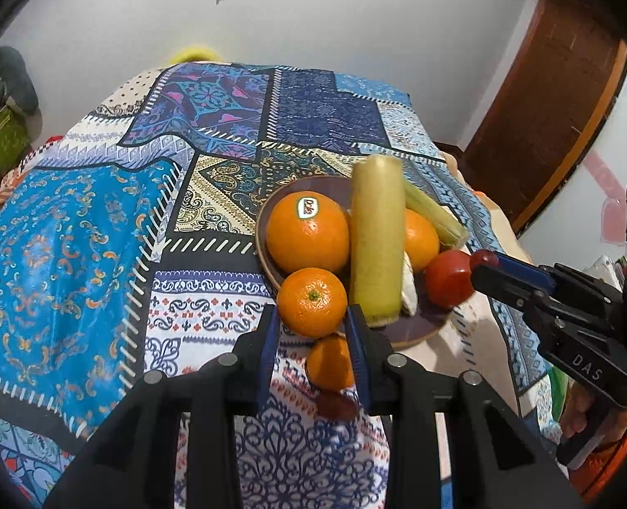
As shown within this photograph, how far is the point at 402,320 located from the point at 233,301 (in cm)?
12.8

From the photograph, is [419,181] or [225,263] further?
[419,181]

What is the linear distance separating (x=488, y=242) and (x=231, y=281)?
326mm

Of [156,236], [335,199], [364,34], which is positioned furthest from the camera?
[364,34]

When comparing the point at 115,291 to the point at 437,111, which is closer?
the point at 115,291

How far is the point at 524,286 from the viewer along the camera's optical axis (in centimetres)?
10.6

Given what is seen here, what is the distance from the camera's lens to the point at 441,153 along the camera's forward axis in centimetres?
42.1

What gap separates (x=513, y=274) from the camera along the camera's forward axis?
126 mm

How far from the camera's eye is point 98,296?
14.0 cm

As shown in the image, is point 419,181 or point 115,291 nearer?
point 115,291

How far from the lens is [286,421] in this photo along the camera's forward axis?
136 mm

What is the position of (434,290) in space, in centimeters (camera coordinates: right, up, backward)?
(9.6, -2.9, -18.5)

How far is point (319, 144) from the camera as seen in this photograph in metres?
0.343

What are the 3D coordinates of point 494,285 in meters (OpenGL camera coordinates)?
(0.108, -0.019, -0.123)

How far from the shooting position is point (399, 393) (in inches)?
2.59

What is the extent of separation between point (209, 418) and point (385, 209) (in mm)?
136

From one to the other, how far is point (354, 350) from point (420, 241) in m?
0.132

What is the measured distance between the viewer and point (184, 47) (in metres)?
0.714

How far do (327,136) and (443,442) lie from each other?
1.312ft

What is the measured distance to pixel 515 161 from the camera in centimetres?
134.7

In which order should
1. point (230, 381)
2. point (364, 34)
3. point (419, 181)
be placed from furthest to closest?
point (364, 34)
point (419, 181)
point (230, 381)

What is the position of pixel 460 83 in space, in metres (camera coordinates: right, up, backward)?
(1.055, 1.215, -1.281)

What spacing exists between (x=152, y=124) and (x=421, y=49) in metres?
1.540
